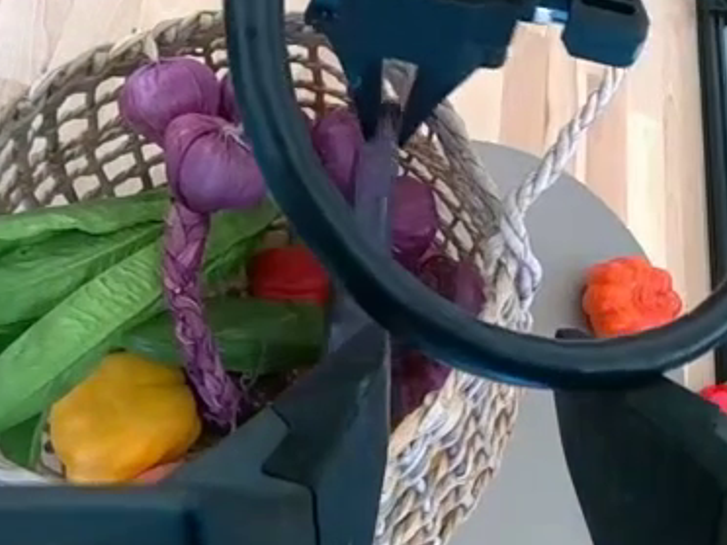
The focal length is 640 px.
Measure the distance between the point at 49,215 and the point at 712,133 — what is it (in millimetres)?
643

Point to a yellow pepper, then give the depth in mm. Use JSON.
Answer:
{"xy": [126, 413], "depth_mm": 360}

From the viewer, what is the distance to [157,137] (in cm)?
29.9

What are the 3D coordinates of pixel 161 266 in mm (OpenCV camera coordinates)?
(-98, -3, 312)

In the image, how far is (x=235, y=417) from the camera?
32.8 centimetres

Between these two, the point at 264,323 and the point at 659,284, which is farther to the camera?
the point at 659,284

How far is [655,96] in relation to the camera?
653 millimetres

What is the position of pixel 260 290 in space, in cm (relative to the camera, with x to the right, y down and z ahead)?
(-6.6, 1.1, 41.3)

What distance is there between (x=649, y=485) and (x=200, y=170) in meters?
0.241

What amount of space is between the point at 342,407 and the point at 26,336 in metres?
0.215

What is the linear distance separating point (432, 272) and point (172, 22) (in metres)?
0.196

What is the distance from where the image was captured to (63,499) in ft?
0.117

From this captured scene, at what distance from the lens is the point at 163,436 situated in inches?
14.54

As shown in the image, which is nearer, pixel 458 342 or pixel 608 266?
pixel 458 342

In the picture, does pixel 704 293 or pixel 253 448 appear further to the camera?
pixel 704 293

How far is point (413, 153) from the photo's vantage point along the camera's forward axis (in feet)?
1.277

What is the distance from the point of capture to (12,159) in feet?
0.958

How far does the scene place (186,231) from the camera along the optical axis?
309 mm
